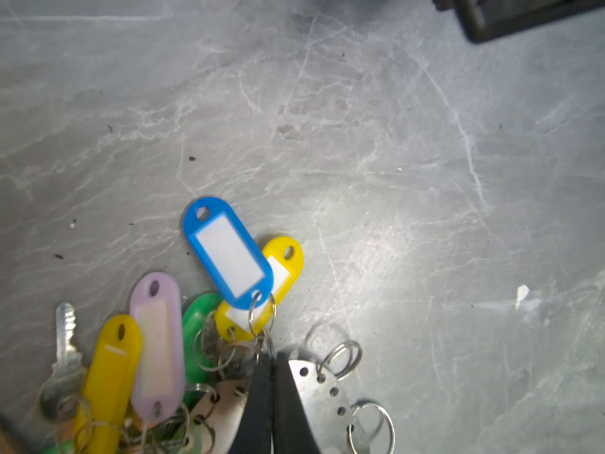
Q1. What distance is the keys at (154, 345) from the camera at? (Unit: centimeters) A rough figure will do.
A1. The estimated depth of the keys at (154, 345) from the camera is 9 centimeters.

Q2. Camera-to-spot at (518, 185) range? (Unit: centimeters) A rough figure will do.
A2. The depth of the spot at (518, 185) is 16 centimeters.

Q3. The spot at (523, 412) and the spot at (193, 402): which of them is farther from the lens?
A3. Measured from the camera, the farther of the spot at (523, 412) and the spot at (193, 402) is the spot at (523, 412).

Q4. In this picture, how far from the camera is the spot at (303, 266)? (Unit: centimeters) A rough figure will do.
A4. The distance from the camera to the spot at (303, 266) is 12 centimeters.

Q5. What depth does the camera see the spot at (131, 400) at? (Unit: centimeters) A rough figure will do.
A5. From where the picture was taken, the spot at (131, 400) is about 9 centimeters away.

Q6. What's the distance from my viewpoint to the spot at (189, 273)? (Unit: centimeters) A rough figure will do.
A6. The spot at (189, 273) lies at roughly 11 centimeters from the camera.

